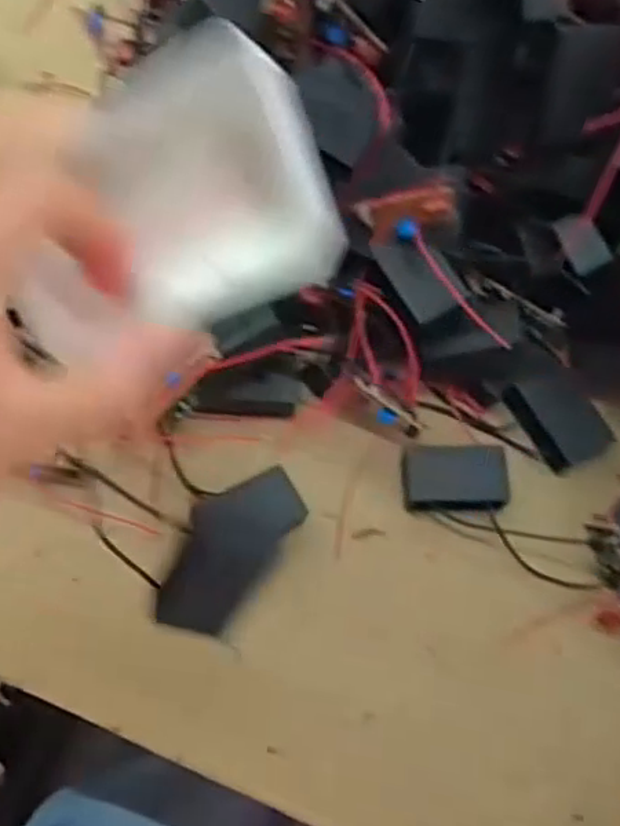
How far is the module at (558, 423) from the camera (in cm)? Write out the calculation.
Opposite edges: (531, 377), (590, 463)
Physical span ≈ 5.1 cm
Apparent span = √((590 − 531)² + (463 − 377)²) = 104 px
Focal length ≈ 840 px
Depth = focal length × physical span / apparent span = 840 × 5.1 / 104 = 41.2 cm
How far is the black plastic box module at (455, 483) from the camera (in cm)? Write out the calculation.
Opposite edges: (400, 478), (509, 479)
Physical span ≈ 5.2 cm
Apparent span = √((509 − 400)² + (479 − 478)²) = 109 px
Depth = focal length × physical span / apparent span = 840 × 5.2 / 109 = 40.1 cm
